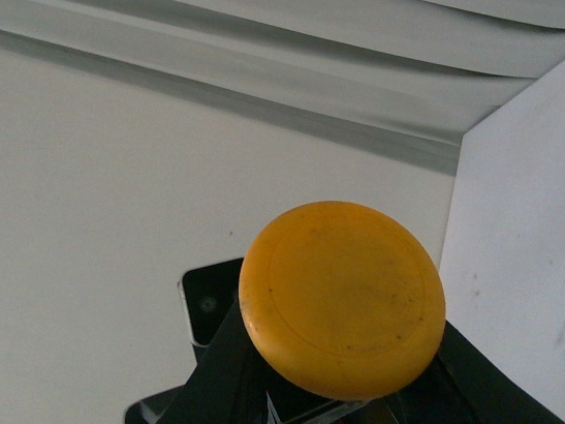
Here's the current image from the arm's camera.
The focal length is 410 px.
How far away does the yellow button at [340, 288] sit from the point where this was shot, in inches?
around 2.8 in
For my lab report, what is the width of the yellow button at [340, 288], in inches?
around 1.4 in
